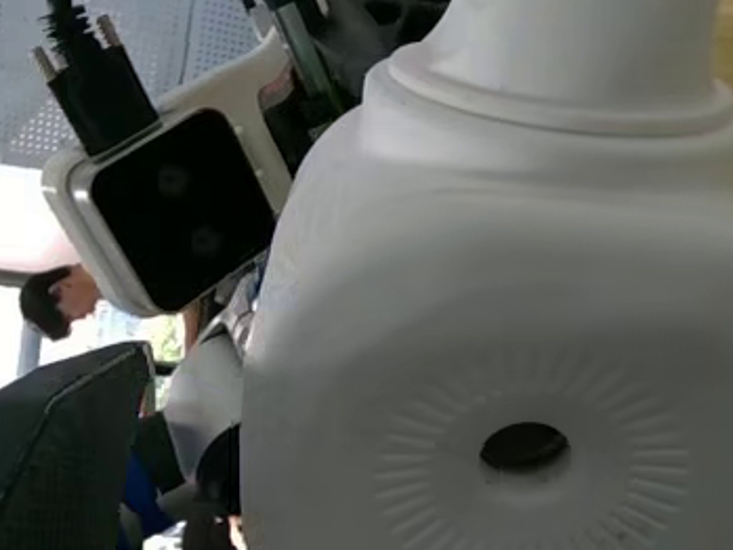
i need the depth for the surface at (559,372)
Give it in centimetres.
7.6 cm
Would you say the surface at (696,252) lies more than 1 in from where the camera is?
yes
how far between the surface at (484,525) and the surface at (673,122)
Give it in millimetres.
43 mm
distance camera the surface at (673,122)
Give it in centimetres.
7.4 cm
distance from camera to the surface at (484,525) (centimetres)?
8.3 cm
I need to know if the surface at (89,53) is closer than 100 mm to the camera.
no
